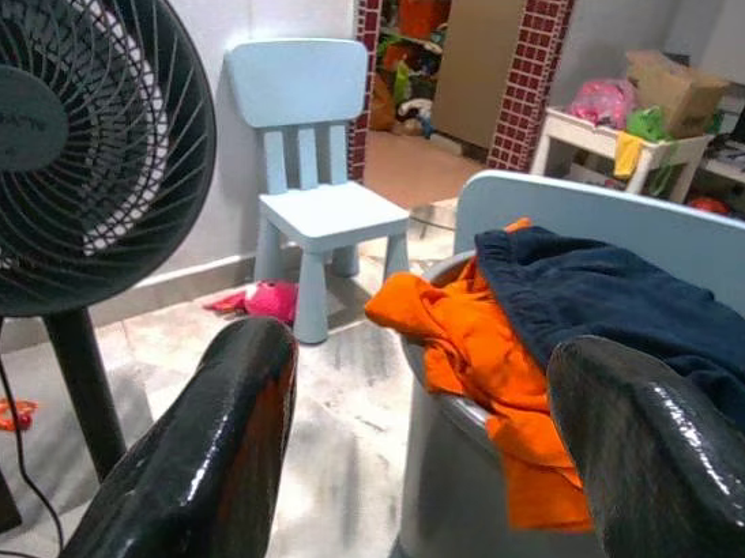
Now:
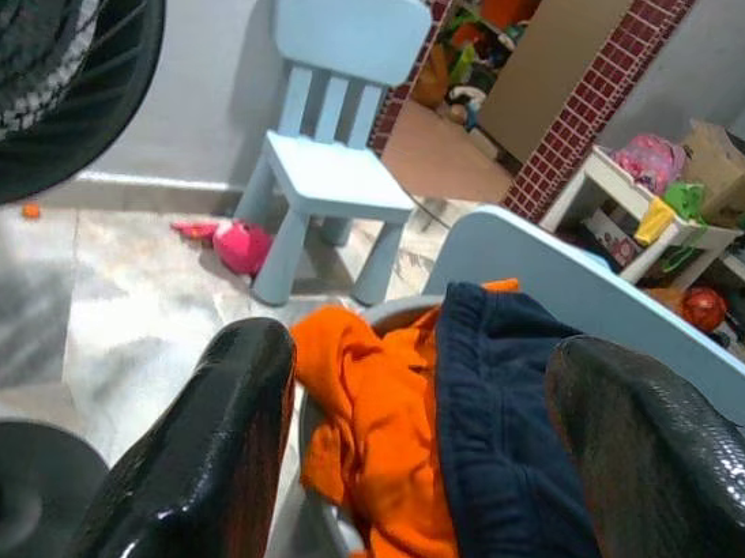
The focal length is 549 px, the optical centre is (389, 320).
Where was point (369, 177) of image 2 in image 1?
[361, 202]
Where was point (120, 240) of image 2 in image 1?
[167, 333]
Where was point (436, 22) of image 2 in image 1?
[371, 52]
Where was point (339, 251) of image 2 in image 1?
[355, 279]
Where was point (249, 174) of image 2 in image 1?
[256, 239]
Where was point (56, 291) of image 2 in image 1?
[132, 392]
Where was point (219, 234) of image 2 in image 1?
[249, 298]
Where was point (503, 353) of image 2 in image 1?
[537, 270]
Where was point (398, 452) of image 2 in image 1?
[490, 347]
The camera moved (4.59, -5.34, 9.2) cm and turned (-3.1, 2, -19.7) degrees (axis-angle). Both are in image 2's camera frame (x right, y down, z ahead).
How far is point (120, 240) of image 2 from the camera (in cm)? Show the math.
Same point in image 1: (167, 333)
Lens distortion: small
With the camera's turn undone = (167, 333) rotated by (3.1, -2, 19.7) degrees = (158, 223)
Parallax in x = 158 - 120 = 38 px
Pixels from centre = 158 - 389 = -231 px
Depth = (focal length * move right - pixels from centre * move ahead) / parallax = (549 * 4.59 - (-231) * 9.2) / 38 = (2519.91 - (-2125.2)) / 38 = 4645.11 / 38 = 122.2 cm
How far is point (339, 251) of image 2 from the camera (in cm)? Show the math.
Same point in image 1: (355, 279)
Lens distortion: small
With the camera's turn undone = (355, 279) rotated by (3.1, -2, 19.7) degrees = (357, 237)
Parallax in x = 357 - 339 = 18 px
Pixels from centre = 357 - 389 = -32 px
Depth = (focal length * move right - pixels from centre * move ahead) / parallax = (549 * 4.59 - (-32) * 9.2) / 18 = (2519.91 - (-294.4)) / 18 = 2814.31 / 18 = 156.4 cm
